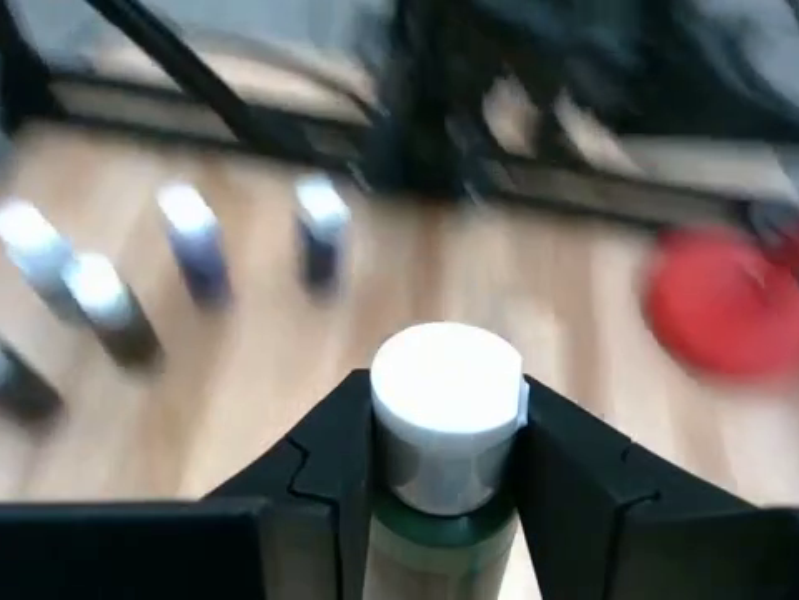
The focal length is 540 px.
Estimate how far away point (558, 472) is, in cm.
7.5
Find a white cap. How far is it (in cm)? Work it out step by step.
Position in the image: (448, 367)
Edges: (448, 322), (448, 514)
Span in the image = 514 - 322 = 192 px
Real span ≈ 3.4 cm
Distance = focal length * real span / span in the image = 540 * 3.4 / 192 = 9.6 cm
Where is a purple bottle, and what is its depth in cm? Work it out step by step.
Position in the image: (193, 225)
Edges: (171, 249), (219, 236)
Span in the image = sqrt((219 - 171)^2 + (249 - 236)^2) = 50 px
Real span ≈ 3.3 cm
Distance = focal length * real span / span in the image = 540 * 3.3 / 50 = 35.6 cm
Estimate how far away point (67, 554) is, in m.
0.036
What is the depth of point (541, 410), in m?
0.087
